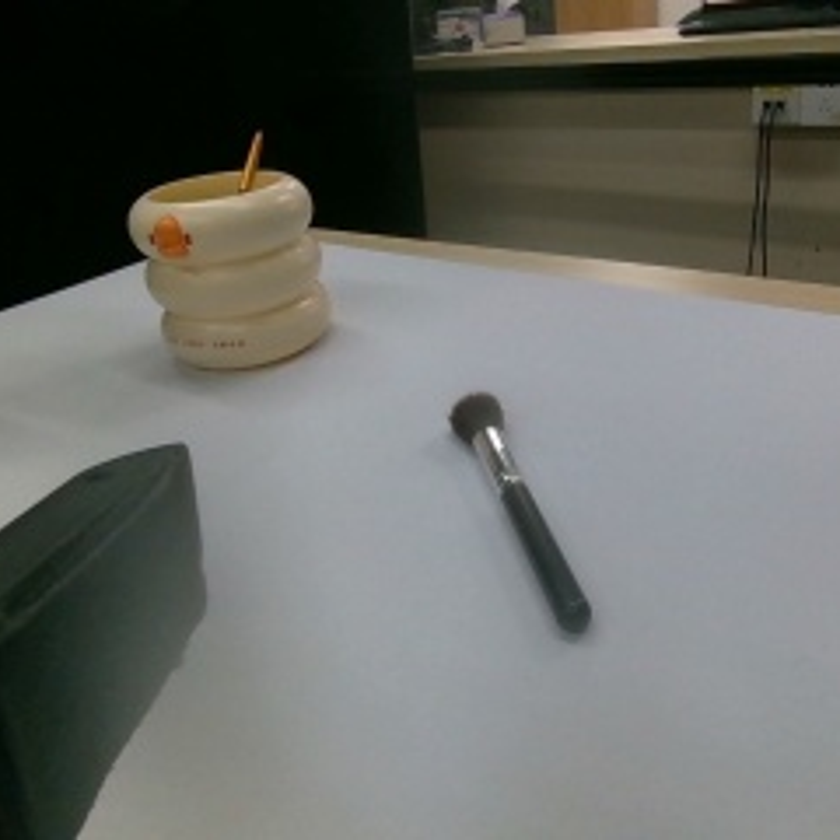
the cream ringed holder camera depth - 41.6 centimeters.
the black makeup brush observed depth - 28.9 centimeters.
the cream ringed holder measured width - 9.6 centimeters.
